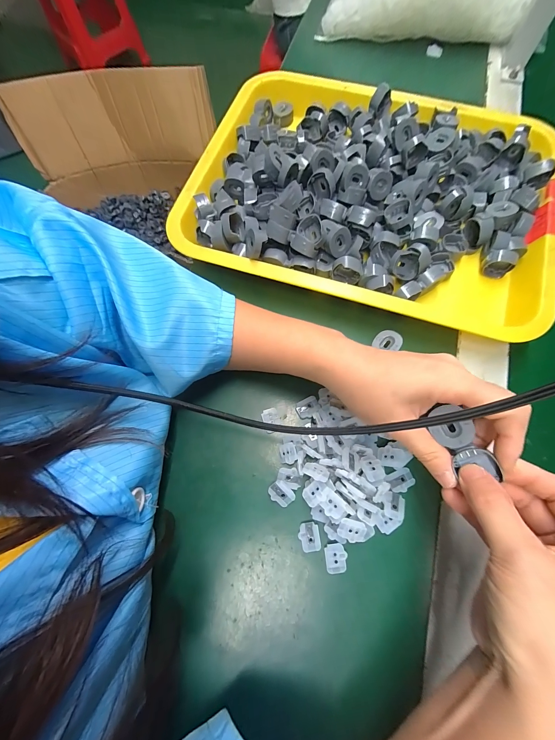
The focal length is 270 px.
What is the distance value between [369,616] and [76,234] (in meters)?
0.35

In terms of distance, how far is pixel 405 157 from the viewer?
12.38 inches

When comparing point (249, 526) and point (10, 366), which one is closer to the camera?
point (10, 366)

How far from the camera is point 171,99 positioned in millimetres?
861

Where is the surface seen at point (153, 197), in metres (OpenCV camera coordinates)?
(-0.437, -0.599, 1.043)

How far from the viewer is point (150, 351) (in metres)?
0.21

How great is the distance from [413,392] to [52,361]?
8.54 inches

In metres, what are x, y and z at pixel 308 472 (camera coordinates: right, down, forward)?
(0.026, 0.086, 0.215)

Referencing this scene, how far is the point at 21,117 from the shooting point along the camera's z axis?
0.87 m

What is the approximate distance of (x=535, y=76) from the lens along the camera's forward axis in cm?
45.4

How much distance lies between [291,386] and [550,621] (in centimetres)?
21.1

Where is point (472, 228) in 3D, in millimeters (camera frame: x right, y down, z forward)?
(210, -147, 302)

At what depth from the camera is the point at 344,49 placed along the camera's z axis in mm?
479

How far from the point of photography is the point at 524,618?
0.11 m

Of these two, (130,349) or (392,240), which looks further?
(392,240)

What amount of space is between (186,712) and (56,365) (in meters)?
0.25

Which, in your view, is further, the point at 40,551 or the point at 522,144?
the point at 522,144

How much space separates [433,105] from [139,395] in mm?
458

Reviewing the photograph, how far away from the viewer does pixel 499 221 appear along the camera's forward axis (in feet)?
0.94

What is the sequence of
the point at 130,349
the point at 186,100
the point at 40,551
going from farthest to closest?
the point at 186,100, the point at 130,349, the point at 40,551

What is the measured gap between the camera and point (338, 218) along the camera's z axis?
28.5 cm

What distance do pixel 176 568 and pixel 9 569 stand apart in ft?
0.36

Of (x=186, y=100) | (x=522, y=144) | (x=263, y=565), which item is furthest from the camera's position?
(x=186, y=100)
